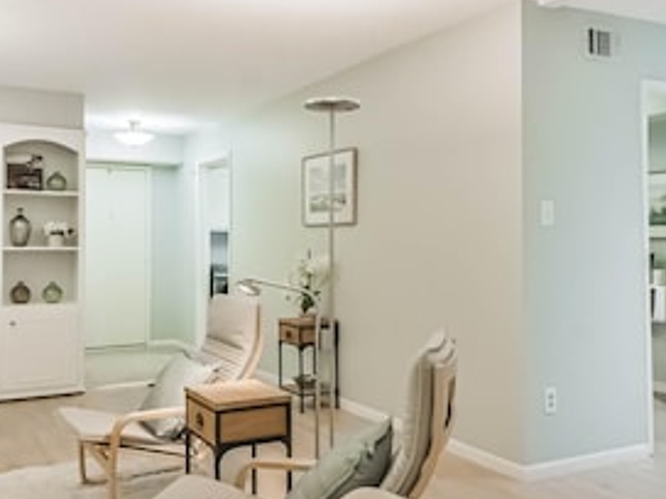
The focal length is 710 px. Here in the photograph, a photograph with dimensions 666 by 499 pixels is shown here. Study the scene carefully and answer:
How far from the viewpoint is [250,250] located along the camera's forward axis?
21.5 feet

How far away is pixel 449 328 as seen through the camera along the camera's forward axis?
418cm

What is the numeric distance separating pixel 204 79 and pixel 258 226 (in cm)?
152

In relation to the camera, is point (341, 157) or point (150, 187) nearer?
point (341, 157)

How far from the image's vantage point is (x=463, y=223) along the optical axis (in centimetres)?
407

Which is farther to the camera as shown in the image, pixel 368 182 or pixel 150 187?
pixel 150 187

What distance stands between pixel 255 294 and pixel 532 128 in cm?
167

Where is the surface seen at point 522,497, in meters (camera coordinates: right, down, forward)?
(0.88, 1.18, 3.47)

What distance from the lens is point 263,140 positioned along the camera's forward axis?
6.39 meters

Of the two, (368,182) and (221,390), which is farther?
(368,182)

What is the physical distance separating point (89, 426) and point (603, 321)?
276 centimetres

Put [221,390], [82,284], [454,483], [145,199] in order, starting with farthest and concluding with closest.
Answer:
[145,199] > [82,284] > [454,483] > [221,390]

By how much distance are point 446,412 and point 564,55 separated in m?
2.55

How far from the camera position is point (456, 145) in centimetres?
413

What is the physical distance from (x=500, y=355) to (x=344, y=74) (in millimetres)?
2447

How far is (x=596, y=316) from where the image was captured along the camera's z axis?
399cm

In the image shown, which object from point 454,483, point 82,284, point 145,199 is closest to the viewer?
point 454,483

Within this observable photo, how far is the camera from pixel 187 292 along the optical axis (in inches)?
313

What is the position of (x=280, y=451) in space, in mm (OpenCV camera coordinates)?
(-326, 1196, 4182)

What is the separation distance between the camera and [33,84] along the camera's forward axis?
17.7 feet

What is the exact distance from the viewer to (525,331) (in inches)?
146

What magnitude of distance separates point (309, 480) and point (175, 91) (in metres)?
4.44

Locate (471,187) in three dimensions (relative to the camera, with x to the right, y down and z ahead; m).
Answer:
(0.75, -0.35, 4.02)
